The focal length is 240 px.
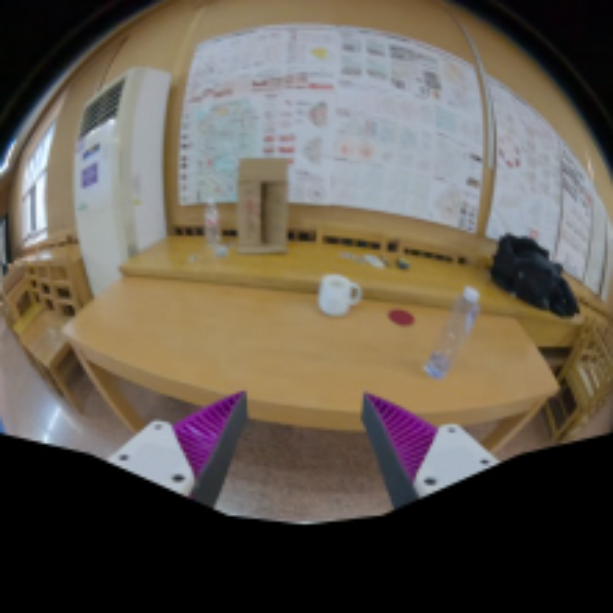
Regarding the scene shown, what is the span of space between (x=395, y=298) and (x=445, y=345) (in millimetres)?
344

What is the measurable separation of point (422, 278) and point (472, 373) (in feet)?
1.57

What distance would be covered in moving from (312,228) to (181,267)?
2.191ft

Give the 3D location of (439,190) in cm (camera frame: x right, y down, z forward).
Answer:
(67.7, -58.9, 99.0)

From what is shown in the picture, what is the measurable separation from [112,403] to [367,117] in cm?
171.1

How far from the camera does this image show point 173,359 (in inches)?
20.11

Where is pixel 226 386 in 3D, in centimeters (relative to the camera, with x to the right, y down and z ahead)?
(-16.6, 16.7, 46.5)

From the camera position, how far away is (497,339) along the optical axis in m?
0.65

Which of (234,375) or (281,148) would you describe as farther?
(281,148)

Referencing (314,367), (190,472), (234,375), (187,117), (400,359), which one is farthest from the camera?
(187,117)

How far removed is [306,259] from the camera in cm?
97.4

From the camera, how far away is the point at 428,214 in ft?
3.51

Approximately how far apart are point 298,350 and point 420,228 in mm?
966

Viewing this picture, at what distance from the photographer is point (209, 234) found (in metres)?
1.03

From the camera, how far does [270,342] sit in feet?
1.97

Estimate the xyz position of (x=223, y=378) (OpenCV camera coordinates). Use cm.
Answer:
(-17.8, 15.5, 48.3)

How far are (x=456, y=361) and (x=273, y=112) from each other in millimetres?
1277

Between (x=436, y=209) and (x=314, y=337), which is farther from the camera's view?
(x=436, y=209)

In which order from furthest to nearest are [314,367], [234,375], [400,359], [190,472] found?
[400,359] > [314,367] > [234,375] > [190,472]

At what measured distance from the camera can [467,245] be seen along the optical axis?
1.13 metres

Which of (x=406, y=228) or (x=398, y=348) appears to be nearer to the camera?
(x=398, y=348)

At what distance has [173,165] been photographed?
1029 mm

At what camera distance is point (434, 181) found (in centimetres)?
97.5
